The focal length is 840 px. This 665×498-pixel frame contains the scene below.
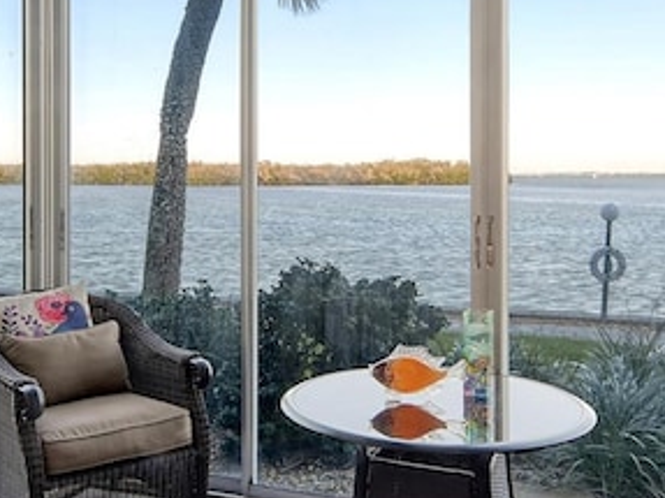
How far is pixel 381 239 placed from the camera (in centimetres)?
347

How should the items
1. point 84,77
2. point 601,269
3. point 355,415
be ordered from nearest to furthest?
1. point 355,415
2. point 601,269
3. point 84,77

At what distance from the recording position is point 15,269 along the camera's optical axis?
12.5ft

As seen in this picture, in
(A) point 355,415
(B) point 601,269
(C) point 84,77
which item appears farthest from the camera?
(C) point 84,77

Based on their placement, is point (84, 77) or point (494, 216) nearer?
point (494, 216)

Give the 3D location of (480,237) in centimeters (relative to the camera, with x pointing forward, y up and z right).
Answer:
(325, 5, 56)

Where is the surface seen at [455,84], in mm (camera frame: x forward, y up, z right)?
(3285, 650, 479)

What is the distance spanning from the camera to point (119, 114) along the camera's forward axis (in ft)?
12.5

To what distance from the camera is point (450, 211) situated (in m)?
3.33

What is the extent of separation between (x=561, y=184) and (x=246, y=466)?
1751mm

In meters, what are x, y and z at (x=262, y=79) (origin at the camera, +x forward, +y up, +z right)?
(3.55, 0.73, -0.30)

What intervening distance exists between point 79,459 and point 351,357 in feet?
3.90

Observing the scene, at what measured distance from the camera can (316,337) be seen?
3.58 metres

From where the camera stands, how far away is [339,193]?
351cm

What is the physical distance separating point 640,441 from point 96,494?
6.45 ft

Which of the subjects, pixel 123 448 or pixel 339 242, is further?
pixel 339 242

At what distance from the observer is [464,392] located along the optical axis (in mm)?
2687

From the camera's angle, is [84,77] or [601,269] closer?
[601,269]

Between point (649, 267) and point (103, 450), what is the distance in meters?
2.05

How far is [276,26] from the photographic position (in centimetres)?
352

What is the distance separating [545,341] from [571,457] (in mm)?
426

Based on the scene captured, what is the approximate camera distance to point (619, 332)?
10.5ft

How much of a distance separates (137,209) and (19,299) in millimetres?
755
